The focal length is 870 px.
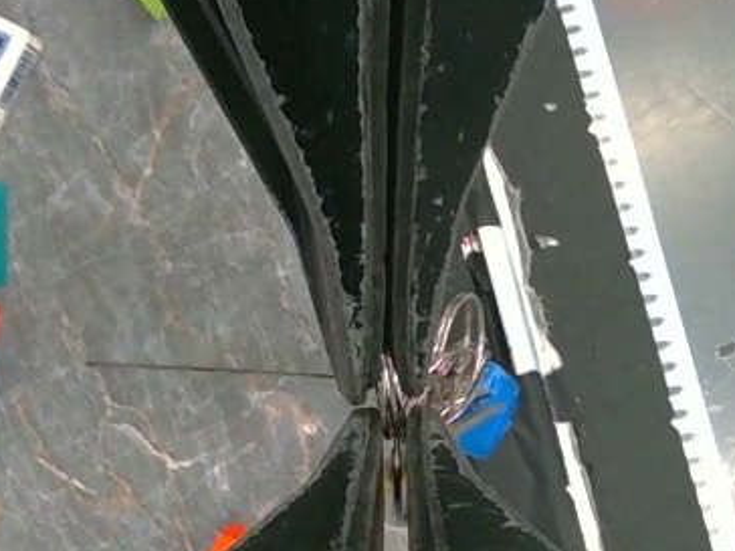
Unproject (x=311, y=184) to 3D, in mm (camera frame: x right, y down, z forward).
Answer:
(-7, -11, 106)

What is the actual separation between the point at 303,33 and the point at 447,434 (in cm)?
6.1

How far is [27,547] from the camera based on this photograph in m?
0.403

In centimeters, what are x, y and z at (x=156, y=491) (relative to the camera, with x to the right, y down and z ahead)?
(-9.6, 9.9, 40.1)

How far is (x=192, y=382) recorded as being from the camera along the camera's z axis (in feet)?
1.329

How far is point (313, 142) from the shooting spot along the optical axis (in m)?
0.102

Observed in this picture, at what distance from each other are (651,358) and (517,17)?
0.322 metres

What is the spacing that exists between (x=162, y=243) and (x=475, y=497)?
33.4 cm

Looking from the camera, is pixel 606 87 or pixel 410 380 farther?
pixel 606 87

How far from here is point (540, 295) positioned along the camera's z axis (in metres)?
0.396

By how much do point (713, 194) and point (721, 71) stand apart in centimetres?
5.8

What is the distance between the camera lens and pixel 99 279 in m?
0.413

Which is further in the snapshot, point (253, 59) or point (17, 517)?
point (17, 517)

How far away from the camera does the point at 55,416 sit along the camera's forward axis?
0.408m

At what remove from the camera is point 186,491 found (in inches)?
15.74

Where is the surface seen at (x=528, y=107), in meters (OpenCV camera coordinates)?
(0.075, -0.077, 0.406)

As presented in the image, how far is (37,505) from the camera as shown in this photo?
40.4cm

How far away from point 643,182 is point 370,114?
1.061 ft

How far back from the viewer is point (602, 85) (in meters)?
0.405

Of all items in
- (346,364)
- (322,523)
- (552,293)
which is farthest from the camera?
(552,293)

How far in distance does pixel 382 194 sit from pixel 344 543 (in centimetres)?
4.5

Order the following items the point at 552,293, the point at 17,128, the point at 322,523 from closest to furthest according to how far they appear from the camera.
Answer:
the point at 322,523 < the point at 552,293 < the point at 17,128

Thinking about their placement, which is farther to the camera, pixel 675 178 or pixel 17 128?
pixel 17 128
